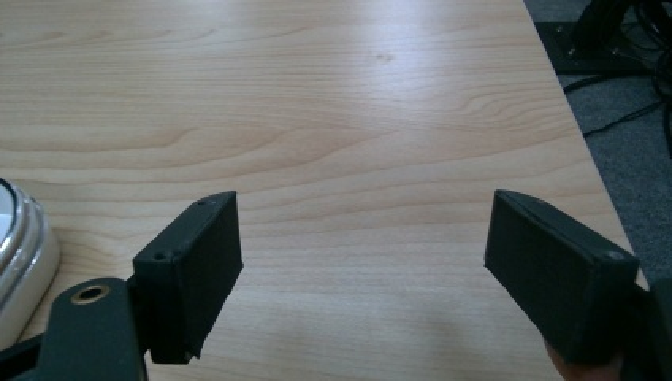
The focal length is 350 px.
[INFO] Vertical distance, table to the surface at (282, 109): 0.0 centimeters
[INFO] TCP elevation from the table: 3.3 centimeters
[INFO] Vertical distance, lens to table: 13.0 centimeters
